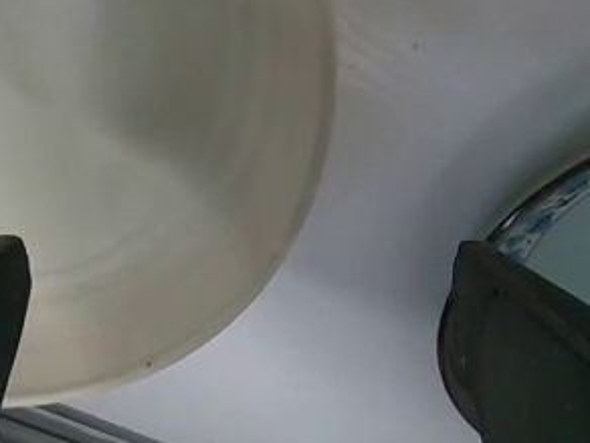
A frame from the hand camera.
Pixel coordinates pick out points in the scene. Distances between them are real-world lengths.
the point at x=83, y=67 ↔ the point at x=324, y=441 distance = 17.2 cm
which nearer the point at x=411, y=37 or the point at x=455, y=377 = The point at x=411, y=37
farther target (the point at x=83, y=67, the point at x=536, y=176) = The point at x=536, y=176
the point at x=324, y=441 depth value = 28.9 cm
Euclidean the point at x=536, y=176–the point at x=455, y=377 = 6.5 cm
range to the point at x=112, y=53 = 16.9 cm
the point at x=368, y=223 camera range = 22.0 cm
